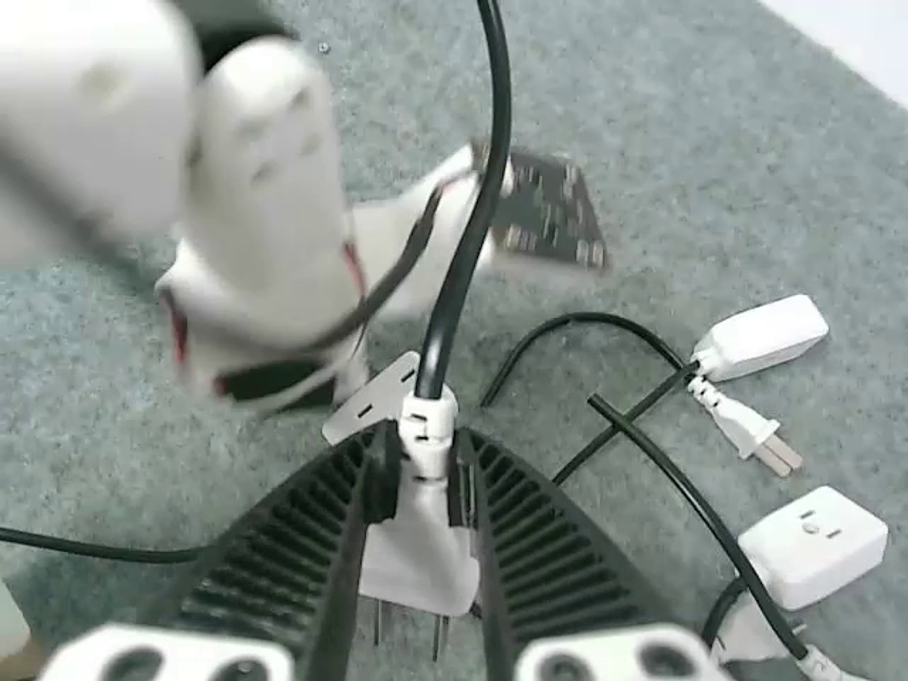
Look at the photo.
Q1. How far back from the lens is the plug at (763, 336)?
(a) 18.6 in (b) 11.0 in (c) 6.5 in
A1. b

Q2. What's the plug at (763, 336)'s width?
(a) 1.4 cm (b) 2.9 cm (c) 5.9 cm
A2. b

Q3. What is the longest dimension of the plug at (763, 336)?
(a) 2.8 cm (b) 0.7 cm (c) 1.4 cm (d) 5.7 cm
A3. d

